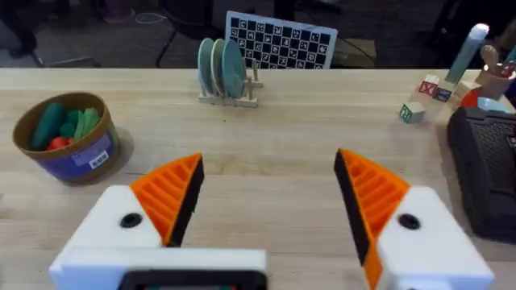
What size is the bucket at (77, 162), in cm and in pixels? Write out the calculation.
Real span ≈ 15.7 cm
Edge pixels: (50, 98), (83, 182)
Apparent span = √((83 - 50)² + (182 - 98)²) = 90 px
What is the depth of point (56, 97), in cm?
50.6
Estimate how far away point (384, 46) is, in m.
2.563
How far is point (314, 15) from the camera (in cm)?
296.9
